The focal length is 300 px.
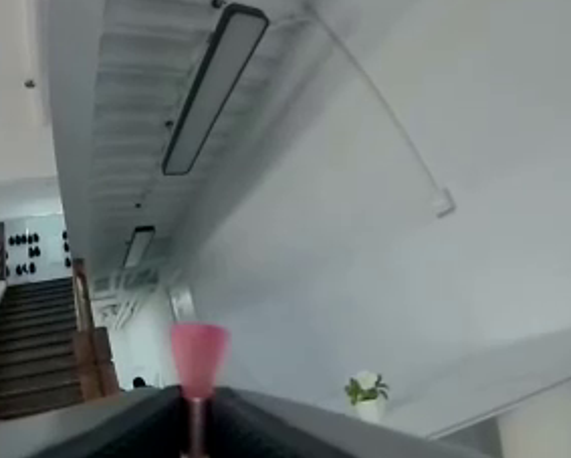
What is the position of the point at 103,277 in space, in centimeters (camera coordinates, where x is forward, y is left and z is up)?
(419.1, 285.2, -78.8)

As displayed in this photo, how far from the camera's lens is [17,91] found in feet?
11.37

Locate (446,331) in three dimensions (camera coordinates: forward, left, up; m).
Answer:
(1.266, -0.709, -0.430)

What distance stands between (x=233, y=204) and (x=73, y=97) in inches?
60.76

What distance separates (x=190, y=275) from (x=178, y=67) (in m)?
2.46

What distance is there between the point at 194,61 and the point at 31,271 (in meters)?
5.95

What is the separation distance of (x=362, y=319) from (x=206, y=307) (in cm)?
205.5

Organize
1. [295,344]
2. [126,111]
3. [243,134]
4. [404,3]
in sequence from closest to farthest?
[404,3]
[126,111]
[295,344]
[243,134]

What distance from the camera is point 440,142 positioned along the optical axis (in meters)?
1.22

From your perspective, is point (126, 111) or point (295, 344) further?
point (295, 344)

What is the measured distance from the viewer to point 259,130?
2140 millimetres

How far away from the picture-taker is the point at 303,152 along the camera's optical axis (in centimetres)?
184.1

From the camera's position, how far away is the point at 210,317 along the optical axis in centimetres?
310.2

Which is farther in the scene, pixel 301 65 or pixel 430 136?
pixel 301 65

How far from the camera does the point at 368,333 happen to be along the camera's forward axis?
1.59 meters

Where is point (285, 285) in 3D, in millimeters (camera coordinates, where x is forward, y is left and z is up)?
(2094, -6, -388)

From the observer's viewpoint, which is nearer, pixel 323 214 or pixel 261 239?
pixel 323 214

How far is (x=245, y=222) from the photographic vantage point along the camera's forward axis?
2.42 m

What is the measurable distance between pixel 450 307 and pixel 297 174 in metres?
1.12

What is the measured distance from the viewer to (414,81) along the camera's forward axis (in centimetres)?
126.3

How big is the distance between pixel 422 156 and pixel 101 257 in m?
3.79

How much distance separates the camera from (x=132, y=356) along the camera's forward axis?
4.38 m

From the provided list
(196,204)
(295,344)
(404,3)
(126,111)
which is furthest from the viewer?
(196,204)
